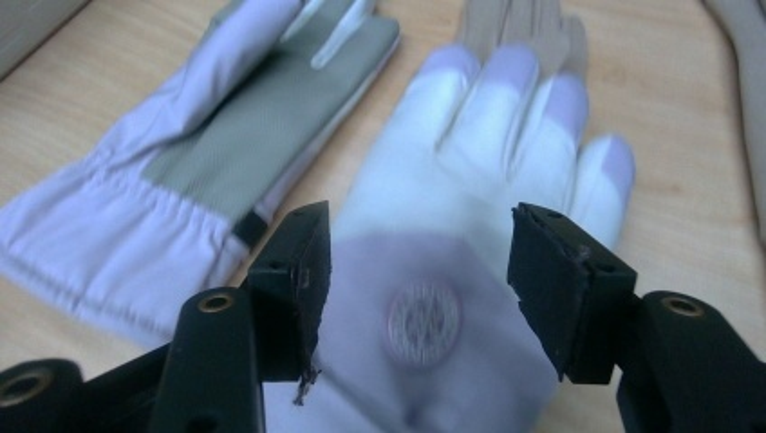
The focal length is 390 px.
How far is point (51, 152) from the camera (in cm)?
23.8
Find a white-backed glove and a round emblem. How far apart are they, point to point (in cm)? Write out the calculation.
White-backed glove: pixel (479, 181), depth ≈ 14.8 cm
Round emblem: pixel (425, 323), depth ≈ 13.3 cm
Difference across the image ≈ 5.4 cm
Depth difference = 14.8 - 13.3 = 1.5 cm
Total distance = sqrt(difference across the image^2 + depth difference^2) = sqrt(5.4^2 + 1.5^2) = 5.6 cm
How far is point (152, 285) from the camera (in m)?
0.161
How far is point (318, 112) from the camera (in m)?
0.208
